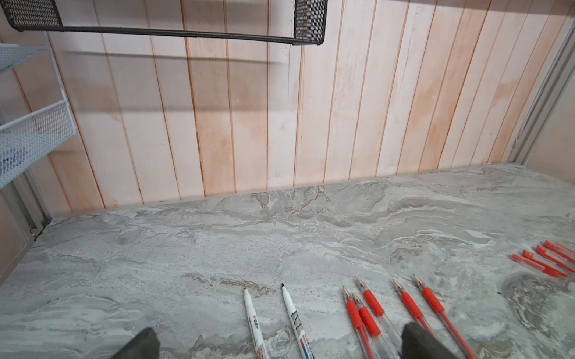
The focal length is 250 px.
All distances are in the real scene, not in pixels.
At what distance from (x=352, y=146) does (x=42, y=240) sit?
0.599 metres

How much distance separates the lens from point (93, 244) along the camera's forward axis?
0.356 m

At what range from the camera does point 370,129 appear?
23.52 inches

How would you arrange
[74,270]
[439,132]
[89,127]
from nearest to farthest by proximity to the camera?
[74,270] < [89,127] < [439,132]

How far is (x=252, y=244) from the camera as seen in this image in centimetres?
37.2

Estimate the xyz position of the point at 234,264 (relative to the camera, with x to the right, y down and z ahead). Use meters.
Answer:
(-0.074, 0.111, 0.338)

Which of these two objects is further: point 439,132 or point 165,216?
point 439,132

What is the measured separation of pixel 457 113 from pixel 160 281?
0.747 metres

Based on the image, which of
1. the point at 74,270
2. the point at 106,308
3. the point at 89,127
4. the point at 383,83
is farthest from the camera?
the point at 383,83

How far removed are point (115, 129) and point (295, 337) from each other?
1.399ft

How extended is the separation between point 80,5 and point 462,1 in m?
0.693

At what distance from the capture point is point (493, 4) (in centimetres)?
57.7

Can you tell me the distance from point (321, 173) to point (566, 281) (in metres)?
0.420

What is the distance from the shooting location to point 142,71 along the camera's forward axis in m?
0.414

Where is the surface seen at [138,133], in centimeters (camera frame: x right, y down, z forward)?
(-26.8, -7.7, 44.2)

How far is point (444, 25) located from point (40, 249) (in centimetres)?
82.7

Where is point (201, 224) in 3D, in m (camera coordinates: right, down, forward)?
(-0.145, 0.072, 0.408)

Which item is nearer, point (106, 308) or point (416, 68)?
point (106, 308)

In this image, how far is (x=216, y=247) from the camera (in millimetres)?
363

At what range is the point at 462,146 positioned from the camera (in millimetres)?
711

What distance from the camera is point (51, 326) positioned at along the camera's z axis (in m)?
0.246

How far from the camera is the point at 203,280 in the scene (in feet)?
1.017

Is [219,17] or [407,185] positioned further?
[407,185]
